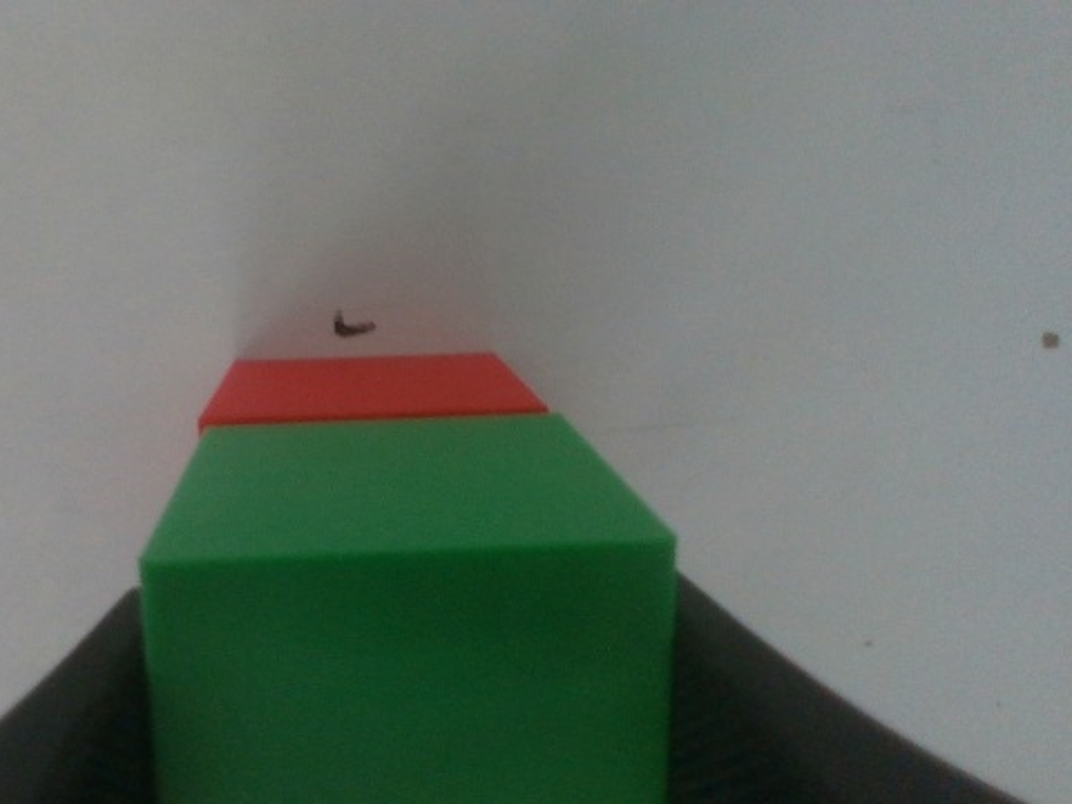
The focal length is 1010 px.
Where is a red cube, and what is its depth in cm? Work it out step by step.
Location: (369, 385)
Endpoints: (213, 396), (521, 380)
Size in the image = sqrt((521 - 213)^2 + (396 - 380)^2) = 308 px
Actual size ≈ 4.9 cm
Depth = focal length * actual size / size in the image = 1010 * 4.9 / 308 = 16.1 cm
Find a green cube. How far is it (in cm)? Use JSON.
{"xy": [414, 604], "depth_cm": 9.1}
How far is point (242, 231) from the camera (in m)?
0.17
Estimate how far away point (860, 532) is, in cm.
19.0
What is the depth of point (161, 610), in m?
0.09
